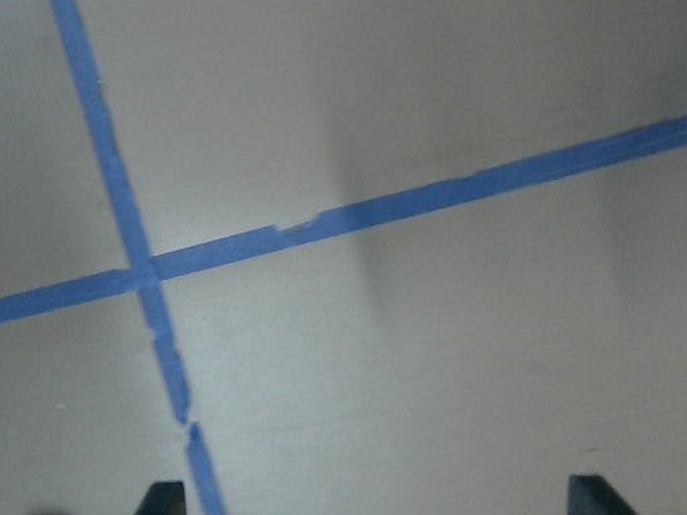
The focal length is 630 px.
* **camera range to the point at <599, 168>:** 0.22 m
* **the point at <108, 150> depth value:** 0.23 m
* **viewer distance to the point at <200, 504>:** 0.26 m
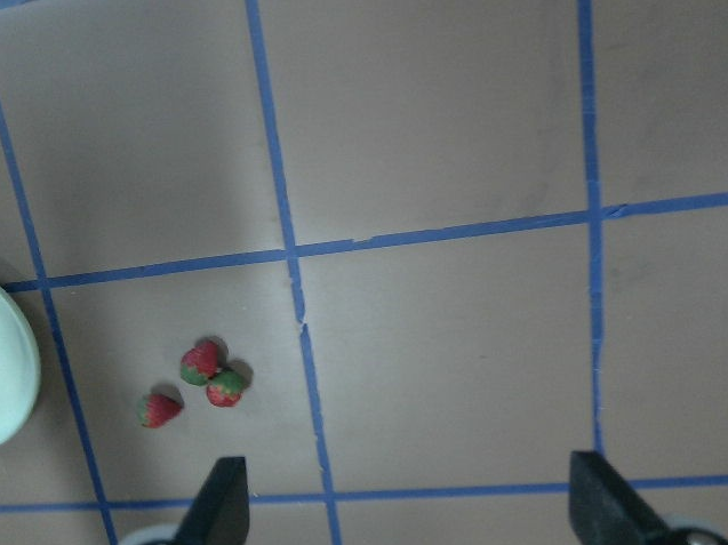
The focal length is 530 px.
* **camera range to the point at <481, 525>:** 0.48 m
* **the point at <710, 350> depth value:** 0.42 m
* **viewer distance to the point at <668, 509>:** 0.46 m
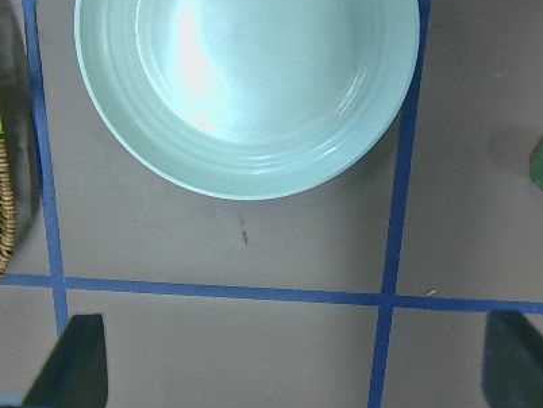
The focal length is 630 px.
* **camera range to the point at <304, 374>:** 0.48 m
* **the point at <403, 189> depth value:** 0.42 m
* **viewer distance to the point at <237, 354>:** 0.48 m
